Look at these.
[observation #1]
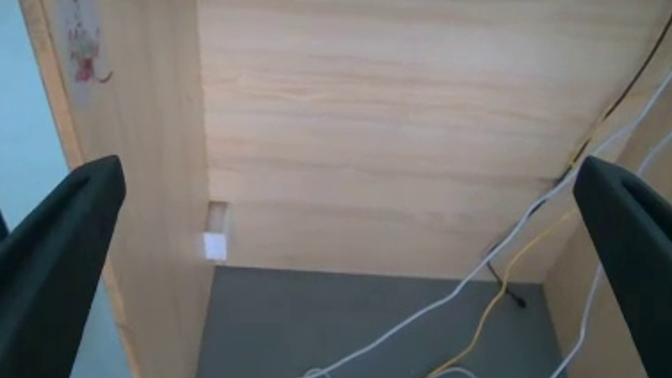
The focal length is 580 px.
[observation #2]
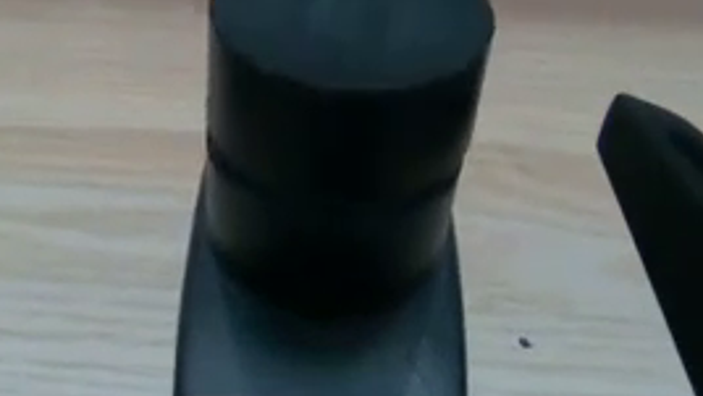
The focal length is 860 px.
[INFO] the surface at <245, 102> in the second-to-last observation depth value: 1034 mm
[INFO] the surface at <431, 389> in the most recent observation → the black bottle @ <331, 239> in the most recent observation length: 24 mm
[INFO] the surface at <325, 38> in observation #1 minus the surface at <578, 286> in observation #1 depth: -299 mm
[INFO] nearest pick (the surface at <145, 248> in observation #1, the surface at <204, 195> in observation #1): the surface at <145, 248> in observation #1
